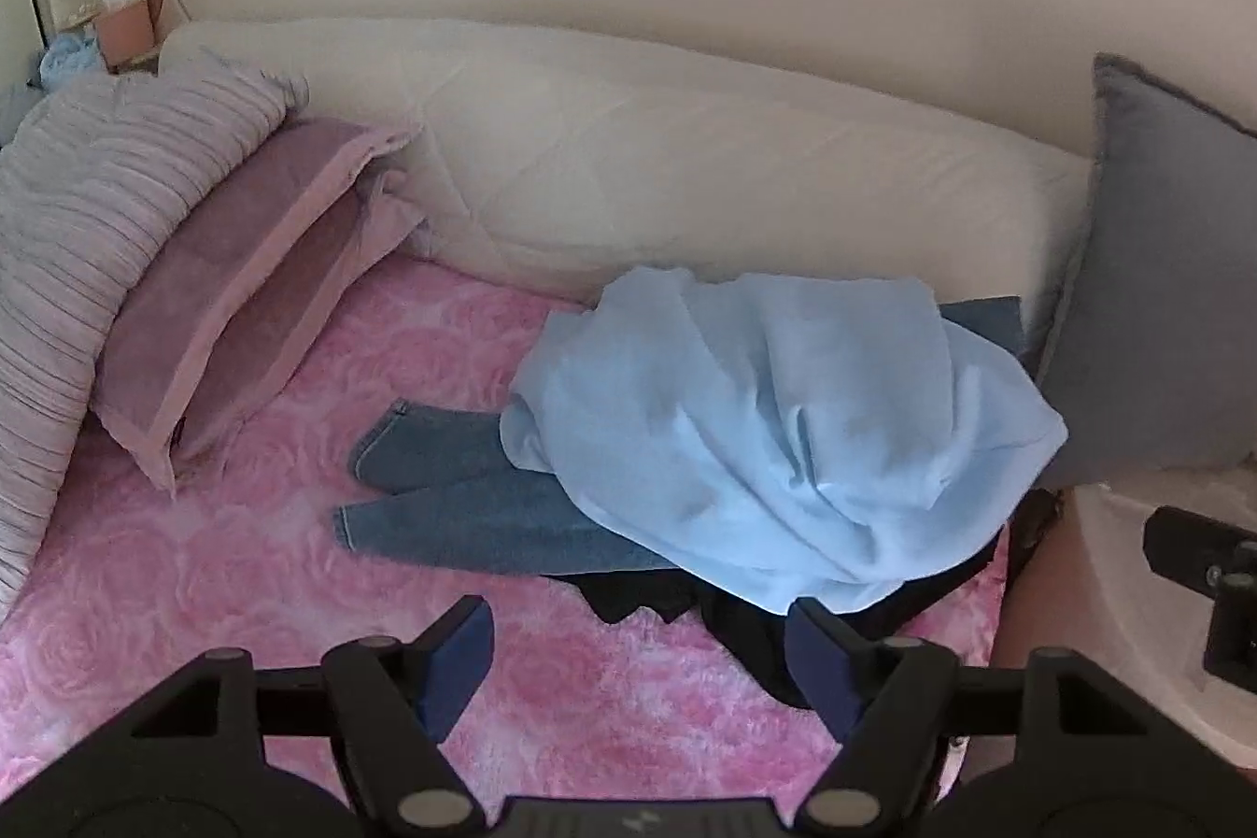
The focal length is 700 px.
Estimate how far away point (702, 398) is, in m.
0.473
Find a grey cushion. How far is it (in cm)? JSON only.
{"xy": [1191, 289], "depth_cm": 47.1}
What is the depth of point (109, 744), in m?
0.058
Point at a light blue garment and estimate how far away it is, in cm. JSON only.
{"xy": [785, 436], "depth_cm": 44.4}
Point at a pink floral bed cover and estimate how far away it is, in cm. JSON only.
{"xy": [142, 579], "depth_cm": 55.7}
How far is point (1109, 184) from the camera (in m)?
0.451
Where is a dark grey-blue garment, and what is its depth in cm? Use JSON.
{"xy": [464, 507], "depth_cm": 58.7}
